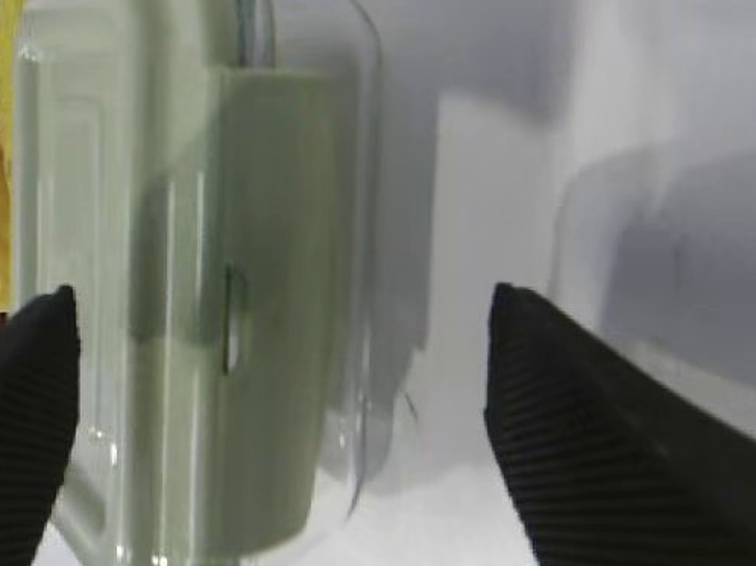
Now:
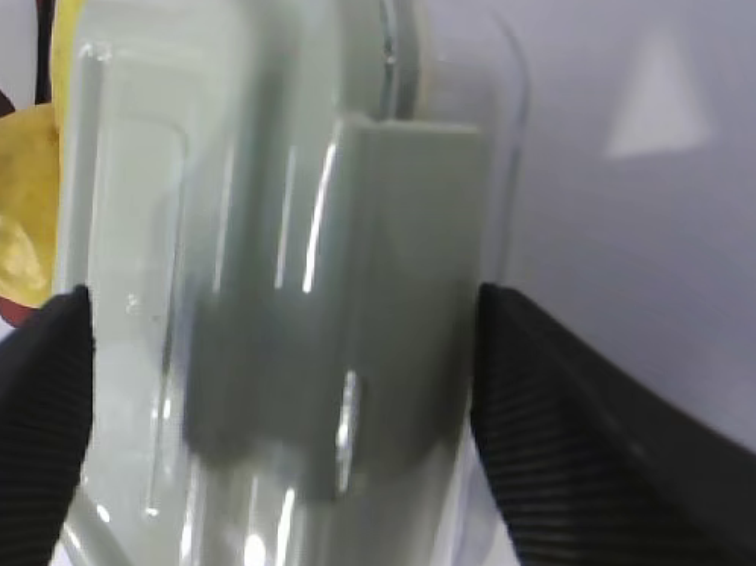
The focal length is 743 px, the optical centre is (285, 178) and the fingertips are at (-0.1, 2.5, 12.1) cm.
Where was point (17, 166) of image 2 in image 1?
out of view
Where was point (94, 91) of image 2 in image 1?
[32, 87]
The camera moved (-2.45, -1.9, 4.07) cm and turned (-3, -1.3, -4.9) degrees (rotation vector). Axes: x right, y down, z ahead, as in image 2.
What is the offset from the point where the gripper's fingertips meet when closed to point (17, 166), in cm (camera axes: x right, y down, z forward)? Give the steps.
In image 1: out of view, so can't triangulate
Depth by eye ≈ 25.3 cm
Right of the camera = (x − centre x) × depth ÷ focal length = (17 − 285) × 25.3 ÷ 743 = -9.1 cm
Down from the camera = (y − centre y) × depth ÷ focal length = (166 − 178) × 25.3 ÷ 743 = -0.4 cm
Offset = (right, down, depth) − fingertips = (-9.1, -0.4, 25.3) − (-0.1, 2.5, 12.1) = (-9.0, -2.9, 13.2) cm
If I closed now, would that point be between the fingertips? no
